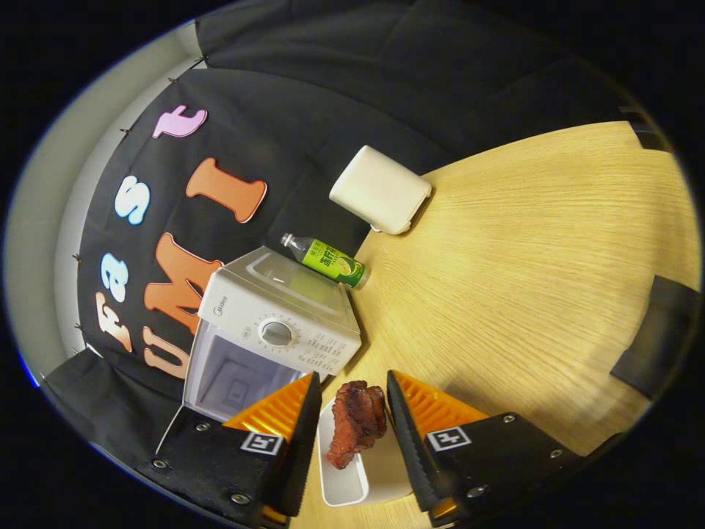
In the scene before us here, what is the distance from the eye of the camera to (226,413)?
1.252 ft

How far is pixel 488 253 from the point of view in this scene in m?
0.19

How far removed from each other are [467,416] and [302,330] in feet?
0.82

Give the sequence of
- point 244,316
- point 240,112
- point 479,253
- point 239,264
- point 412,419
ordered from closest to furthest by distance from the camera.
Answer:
point 412,419
point 479,253
point 244,316
point 239,264
point 240,112

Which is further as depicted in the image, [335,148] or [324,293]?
[335,148]

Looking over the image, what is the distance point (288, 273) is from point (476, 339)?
0.35 meters

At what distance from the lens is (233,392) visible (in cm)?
46.6

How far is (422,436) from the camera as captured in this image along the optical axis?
0.07m

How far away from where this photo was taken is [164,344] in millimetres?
707

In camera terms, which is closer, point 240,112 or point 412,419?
point 412,419

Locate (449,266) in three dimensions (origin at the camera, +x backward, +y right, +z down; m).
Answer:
(-0.248, 0.109, 0.002)

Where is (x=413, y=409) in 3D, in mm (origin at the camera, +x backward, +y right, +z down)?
(-88, 29, 77)

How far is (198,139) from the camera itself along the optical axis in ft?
1.98

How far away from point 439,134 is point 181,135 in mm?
952

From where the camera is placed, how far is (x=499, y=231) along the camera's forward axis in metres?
0.19

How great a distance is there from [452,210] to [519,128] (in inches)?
20.01

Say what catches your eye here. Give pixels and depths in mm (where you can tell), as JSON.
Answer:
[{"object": "green-labelled bottle", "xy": [327, 261], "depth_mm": 472}, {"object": "small white dish", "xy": [338, 477]}, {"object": "wooden table", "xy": [522, 264], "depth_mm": 148}, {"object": "white microwave", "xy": [276, 334], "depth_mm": 286}, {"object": "cream toaster", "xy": [381, 189], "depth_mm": 370}]

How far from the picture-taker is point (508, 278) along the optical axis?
15.7 cm
